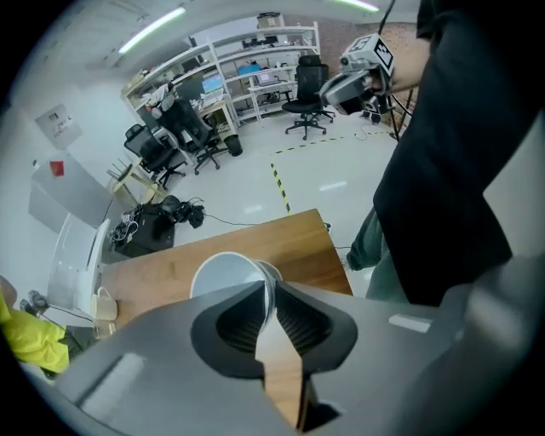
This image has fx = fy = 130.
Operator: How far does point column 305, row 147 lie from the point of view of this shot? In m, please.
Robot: 1.657 metres from the camera.
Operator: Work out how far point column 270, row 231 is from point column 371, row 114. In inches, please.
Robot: Somewhere around 130.4 inches.
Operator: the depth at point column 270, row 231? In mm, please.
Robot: Maybe 281 millimetres.
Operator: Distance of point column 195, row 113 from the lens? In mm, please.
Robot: That's 1113 millimetres.
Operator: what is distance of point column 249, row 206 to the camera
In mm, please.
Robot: 1301 millimetres, roughly.
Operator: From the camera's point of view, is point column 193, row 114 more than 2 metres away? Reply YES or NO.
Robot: NO.
